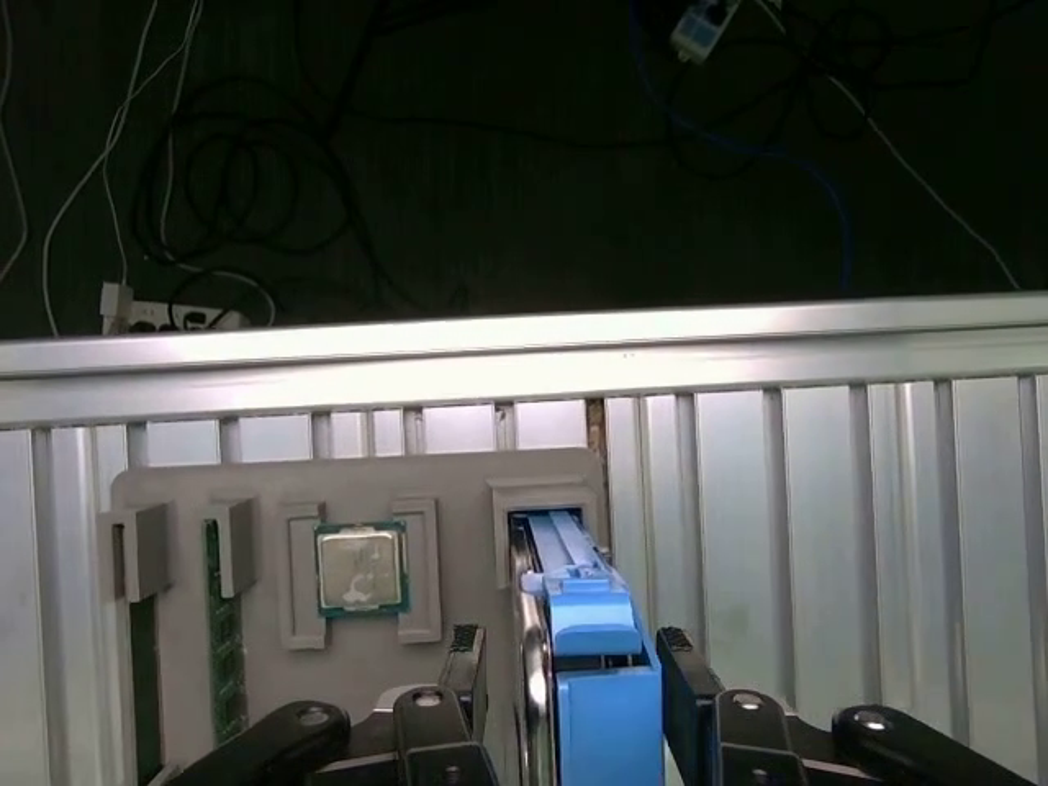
**If the chip at (361,570) started tipping sideways toward the disk at (591,631), which side of the chip at (361,570), left or right as the camera sees it, would need a brace?
a) right
b) left**
a) right

**If a background remover erased everything farther away than the nearer of the chip at (361,570) and the disk at (591,631), would the chip at (361,570) be erased?
a) yes
b) no**
a) yes

**One statement says the grey tray at (180,493) is right of the image centre; another says it is left. Which should be accepted, the first or the second?
a) the second
b) the first**
a) the second

**Splitting the photo down the middle, which half would be wrong to throw away if the chip at (361,570) is needed, right or left?
a) right
b) left**
b) left

**To centre the grey tray at (180,493) in a zoomed-in view, which direction should the view window pan, right or left?
a) right
b) left**
b) left

